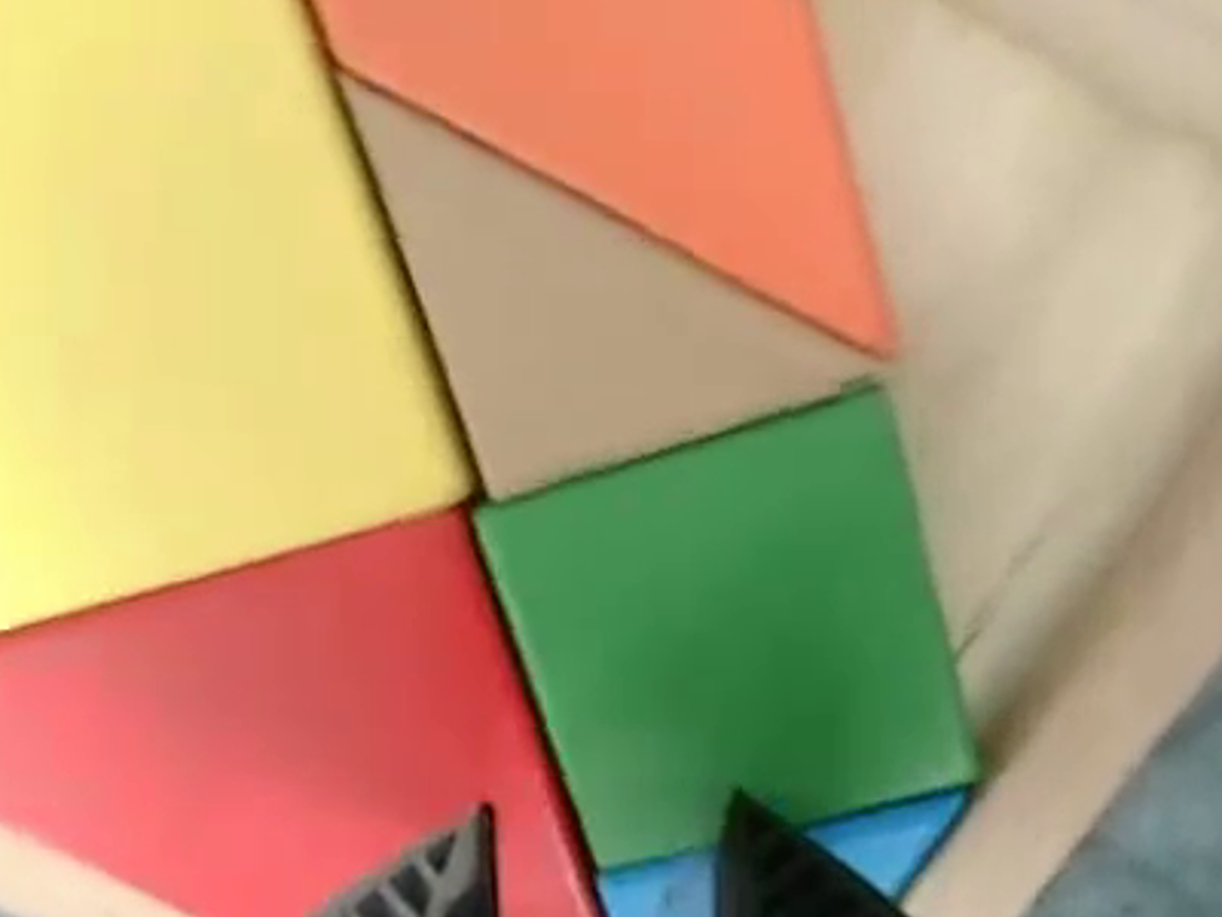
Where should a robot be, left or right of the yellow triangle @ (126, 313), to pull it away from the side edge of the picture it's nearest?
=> right
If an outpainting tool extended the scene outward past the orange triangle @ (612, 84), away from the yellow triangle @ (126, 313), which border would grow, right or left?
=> right
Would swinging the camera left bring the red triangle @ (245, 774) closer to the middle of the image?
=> yes
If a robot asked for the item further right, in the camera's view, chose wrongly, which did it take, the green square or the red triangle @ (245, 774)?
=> the red triangle
